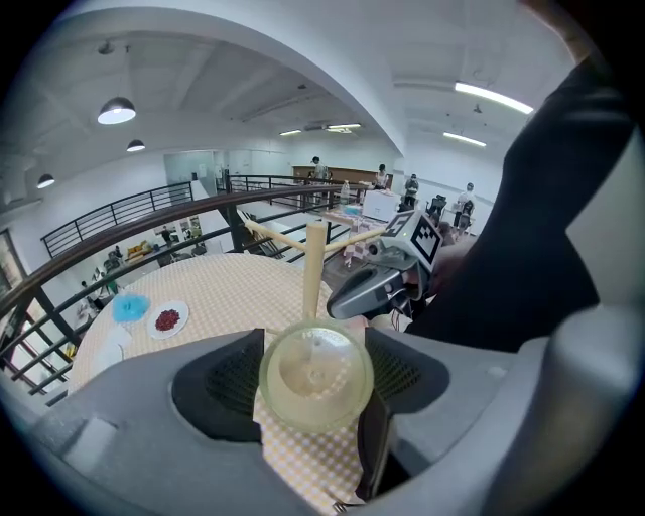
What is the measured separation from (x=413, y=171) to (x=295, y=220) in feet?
14.721

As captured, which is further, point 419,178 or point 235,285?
point 419,178

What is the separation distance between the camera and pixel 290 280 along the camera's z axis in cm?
58.2

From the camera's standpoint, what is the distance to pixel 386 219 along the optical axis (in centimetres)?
136.9

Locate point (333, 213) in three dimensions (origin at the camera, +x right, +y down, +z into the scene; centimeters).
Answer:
(15.2, -42.9, 151.1)

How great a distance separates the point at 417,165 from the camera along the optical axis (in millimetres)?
4314

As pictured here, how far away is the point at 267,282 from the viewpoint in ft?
1.835

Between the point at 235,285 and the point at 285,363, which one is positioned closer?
the point at 285,363

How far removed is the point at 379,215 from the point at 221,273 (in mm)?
1380

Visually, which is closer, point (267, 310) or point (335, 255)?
point (267, 310)

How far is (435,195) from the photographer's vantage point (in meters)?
4.339

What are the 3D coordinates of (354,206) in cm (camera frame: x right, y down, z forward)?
(46.4, -63.3, 187.7)

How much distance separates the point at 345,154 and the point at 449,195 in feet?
13.707

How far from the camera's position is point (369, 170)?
532.0 cm

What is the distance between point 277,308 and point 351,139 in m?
6.689

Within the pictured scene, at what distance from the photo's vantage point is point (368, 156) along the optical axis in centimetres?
506.5

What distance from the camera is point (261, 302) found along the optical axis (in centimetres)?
47.3

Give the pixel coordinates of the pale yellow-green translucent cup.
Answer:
[314,376]
